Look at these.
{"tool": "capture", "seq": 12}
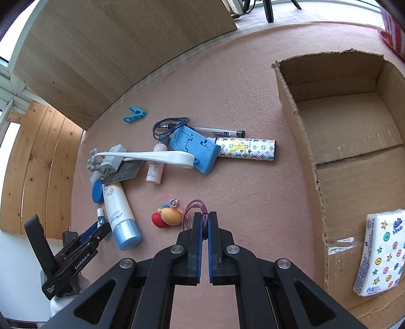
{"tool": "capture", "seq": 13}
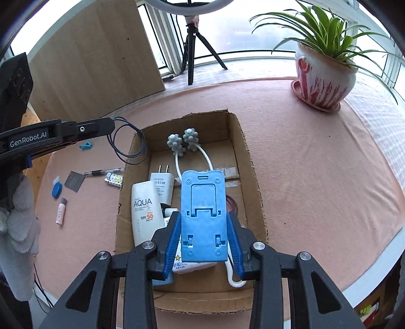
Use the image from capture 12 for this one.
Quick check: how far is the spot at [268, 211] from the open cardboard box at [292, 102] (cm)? It comes to 10.3 centimetres.
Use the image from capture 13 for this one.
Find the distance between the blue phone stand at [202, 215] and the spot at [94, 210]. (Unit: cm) It comes to 26.7 centimetres.
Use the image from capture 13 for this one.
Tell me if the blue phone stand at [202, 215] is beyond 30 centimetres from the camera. nope
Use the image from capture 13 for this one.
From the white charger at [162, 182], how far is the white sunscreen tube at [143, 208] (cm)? roughly 5.0 centimetres
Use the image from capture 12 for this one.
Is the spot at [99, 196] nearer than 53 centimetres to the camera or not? yep
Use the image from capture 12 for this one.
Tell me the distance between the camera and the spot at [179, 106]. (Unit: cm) The spot at [179, 106] sits about 24.9 centimetres away.
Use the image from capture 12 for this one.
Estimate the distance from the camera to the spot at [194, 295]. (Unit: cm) About 14.8 centimetres from the camera.
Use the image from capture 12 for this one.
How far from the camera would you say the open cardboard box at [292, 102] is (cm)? About 10.0 centimetres from the camera.
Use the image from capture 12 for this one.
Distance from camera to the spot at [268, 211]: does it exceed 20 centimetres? nope
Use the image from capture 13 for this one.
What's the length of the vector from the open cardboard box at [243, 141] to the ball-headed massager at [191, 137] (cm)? 8.2 centimetres
